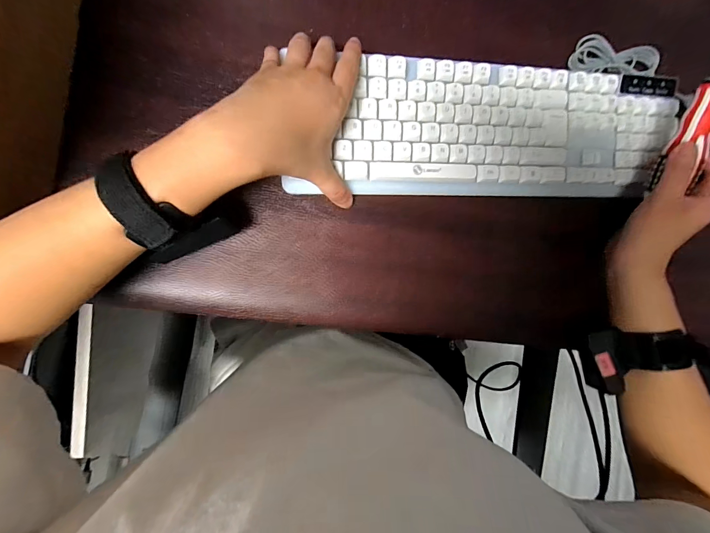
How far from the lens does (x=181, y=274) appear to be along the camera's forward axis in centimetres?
30.4

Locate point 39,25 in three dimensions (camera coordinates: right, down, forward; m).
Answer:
(-0.230, -0.175, 0.243)

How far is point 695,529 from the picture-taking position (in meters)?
0.25

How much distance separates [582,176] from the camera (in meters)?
0.35

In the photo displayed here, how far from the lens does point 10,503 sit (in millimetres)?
167

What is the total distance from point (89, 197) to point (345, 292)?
210 millimetres

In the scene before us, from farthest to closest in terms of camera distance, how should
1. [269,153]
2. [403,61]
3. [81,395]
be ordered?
[81,395], [403,61], [269,153]

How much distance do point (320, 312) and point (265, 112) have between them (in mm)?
182

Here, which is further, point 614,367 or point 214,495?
point 614,367

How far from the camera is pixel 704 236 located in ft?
1.93

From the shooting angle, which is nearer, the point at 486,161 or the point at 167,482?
the point at 167,482

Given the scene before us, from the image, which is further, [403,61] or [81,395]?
[81,395]

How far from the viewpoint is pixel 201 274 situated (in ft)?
1.01

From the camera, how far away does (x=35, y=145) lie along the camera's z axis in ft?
0.83

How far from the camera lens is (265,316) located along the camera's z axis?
31.9cm

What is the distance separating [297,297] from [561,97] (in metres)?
0.33

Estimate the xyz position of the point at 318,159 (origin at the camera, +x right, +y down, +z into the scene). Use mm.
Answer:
(-30, -86, 267)

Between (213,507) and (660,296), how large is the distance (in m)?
0.40

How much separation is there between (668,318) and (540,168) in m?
0.18

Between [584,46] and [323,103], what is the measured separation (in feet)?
1.02

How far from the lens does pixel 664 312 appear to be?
31.8 centimetres

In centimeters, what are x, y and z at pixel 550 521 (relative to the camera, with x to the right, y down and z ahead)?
(10.5, 13.6, 18.0)

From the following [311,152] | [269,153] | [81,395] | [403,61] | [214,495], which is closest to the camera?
[214,495]
